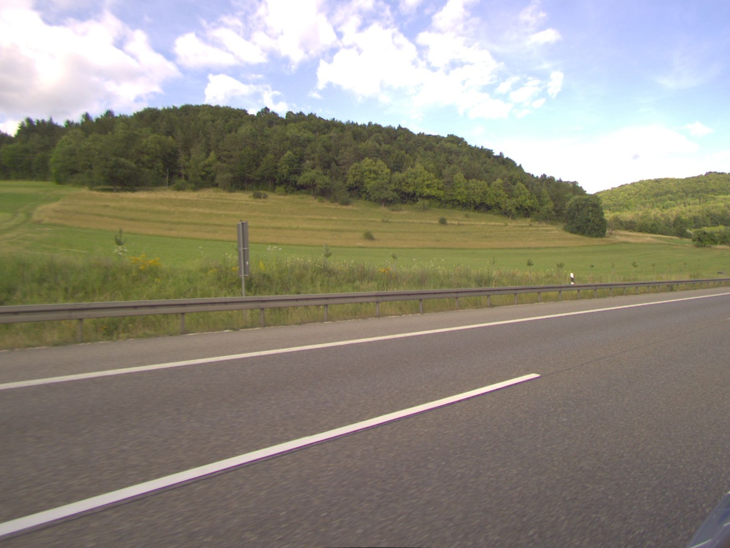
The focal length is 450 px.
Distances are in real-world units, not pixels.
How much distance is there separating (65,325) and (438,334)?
8361 millimetres

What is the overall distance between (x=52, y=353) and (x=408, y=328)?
715cm

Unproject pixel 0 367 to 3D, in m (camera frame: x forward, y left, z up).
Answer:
(6.75, 5.27, -1.31)

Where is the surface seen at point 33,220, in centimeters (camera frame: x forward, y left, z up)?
(7470, 5342, 827)

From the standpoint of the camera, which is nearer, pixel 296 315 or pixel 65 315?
pixel 65 315

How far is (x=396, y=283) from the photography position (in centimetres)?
2153

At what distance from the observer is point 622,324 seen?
12.1 m

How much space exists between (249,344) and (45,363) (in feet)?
10.3

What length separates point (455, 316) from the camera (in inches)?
546

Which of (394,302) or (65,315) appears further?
(394,302)

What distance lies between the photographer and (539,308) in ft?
55.4

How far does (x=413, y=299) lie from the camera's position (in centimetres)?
1541

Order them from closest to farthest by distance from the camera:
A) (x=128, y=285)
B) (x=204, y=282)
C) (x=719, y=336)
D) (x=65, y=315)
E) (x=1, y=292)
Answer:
1. (x=65, y=315)
2. (x=719, y=336)
3. (x=1, y=292)
4. (x=128, y=285)
5. (x=204, y=282)

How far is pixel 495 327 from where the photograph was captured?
37.4 feet

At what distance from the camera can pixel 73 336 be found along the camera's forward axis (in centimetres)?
981

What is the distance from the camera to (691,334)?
33.2ft

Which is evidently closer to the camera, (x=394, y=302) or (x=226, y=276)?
(x=394, y=302)

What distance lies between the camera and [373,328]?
11149mm

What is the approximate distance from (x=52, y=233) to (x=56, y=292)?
61.9 m

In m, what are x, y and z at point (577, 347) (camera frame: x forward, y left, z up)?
(8.46, -4.02, -1.34)

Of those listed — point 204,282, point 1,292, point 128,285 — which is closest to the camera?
point 1,292

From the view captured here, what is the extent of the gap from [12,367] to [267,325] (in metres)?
5.82

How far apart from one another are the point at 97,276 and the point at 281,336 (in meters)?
7.40
